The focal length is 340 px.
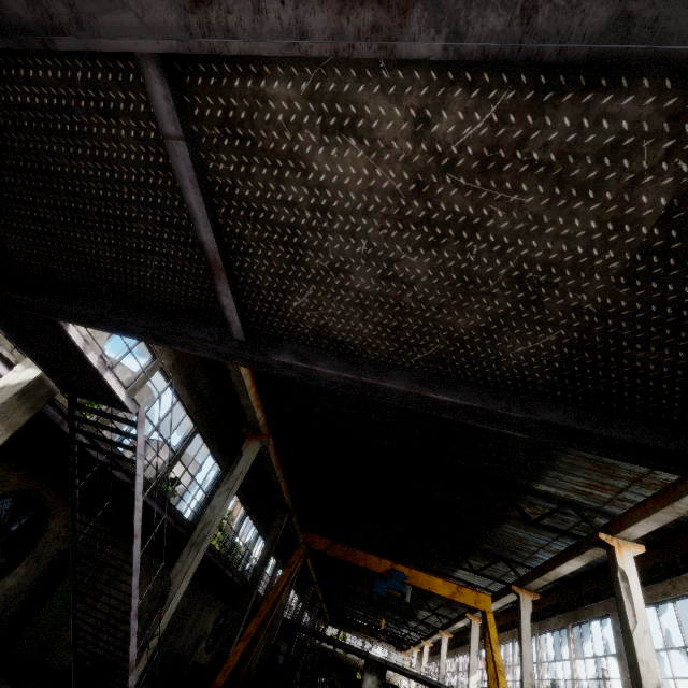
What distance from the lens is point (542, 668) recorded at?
1908cm

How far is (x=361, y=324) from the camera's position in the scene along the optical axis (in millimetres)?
2361

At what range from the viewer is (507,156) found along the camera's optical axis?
4.73 ft

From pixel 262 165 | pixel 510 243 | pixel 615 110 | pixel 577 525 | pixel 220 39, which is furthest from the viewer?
pixel 577 525

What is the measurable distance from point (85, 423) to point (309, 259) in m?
5.27

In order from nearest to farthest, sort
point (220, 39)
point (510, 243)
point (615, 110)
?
1. point (615, 110)
2. point (220, 39)
3. point (510, 243)

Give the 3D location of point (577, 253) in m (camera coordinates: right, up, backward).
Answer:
(1.10, 0.43, -1.62)

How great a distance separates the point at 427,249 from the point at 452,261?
147mm

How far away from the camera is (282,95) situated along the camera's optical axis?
154 centimetres

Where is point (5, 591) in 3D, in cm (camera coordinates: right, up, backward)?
(-799, -586, -813)

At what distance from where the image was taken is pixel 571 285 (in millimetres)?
1734

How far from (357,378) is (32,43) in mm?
2403

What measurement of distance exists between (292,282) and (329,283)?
0.87ft

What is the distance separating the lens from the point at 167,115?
168 centimetres

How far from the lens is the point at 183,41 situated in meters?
1.36

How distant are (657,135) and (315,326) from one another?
6.42ft

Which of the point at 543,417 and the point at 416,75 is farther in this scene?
the point at 543,417

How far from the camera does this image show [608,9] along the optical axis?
1022 millimetres

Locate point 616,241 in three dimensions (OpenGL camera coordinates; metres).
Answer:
(1.22, 0.46, -1.54)

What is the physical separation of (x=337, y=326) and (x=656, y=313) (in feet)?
5.78

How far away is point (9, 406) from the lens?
467 cm

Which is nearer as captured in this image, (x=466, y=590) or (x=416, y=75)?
(x=416, y=75)

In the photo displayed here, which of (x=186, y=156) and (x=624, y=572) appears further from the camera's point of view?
(x=624, y=572)
